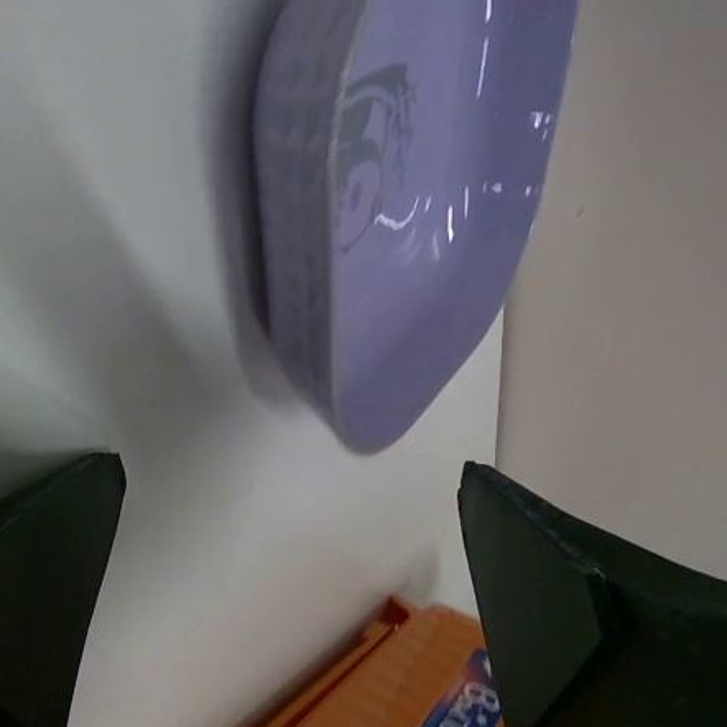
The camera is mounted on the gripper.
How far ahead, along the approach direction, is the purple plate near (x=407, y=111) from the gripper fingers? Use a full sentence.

Along the gripper's pointing direction, the purple plate near (x=407, y=111) lies ahead of the fingertips by 113 millimetres.

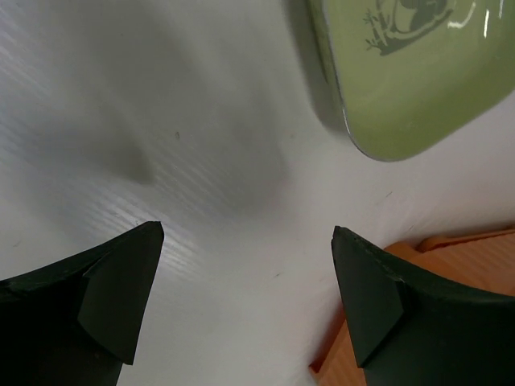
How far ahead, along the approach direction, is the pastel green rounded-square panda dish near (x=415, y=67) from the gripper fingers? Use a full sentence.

Along the gripper's pointing direction, the pastel green rounded-square panda dish near (x=415, y=67) lies ahead of the fingertips by 96 millimetres.

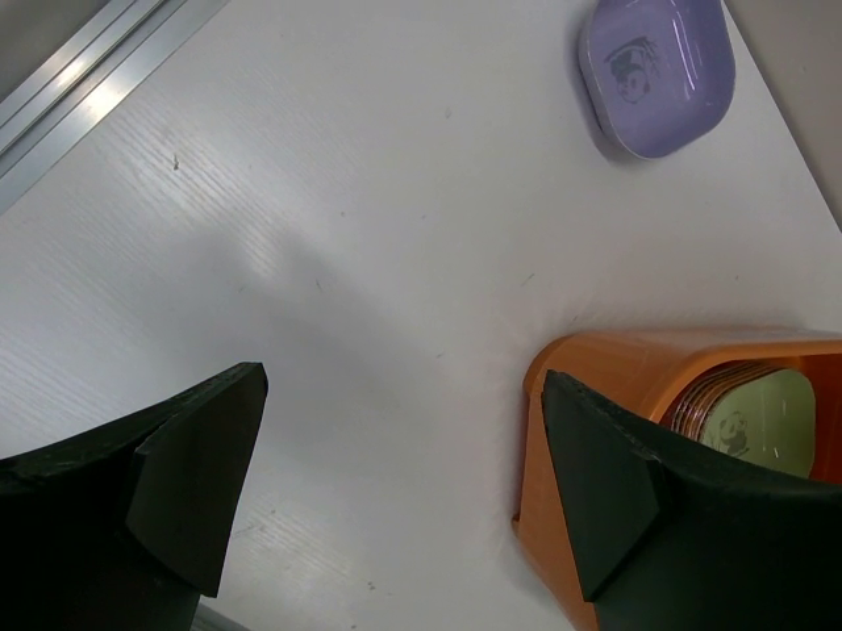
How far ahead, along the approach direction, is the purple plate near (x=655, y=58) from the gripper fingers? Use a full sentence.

Along the gripper's pointing direction, the purple plate near (x=655, y=58) lies ahead of the fingertips by 386 millimetres.

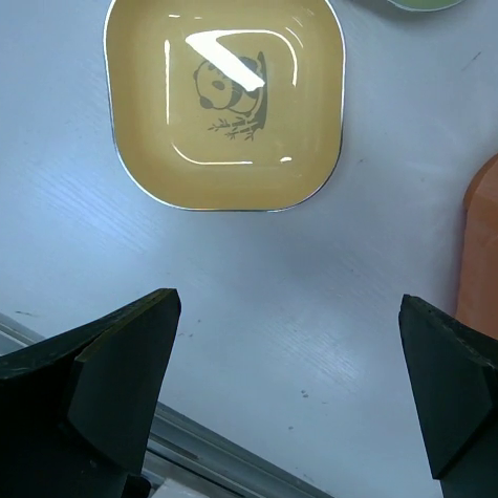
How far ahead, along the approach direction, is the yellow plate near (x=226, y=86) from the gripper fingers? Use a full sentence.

Along the gripper's pointing direction, the yellow plate near (x=226, y=86) lies ahead of the fingertips by 182 millimetres.

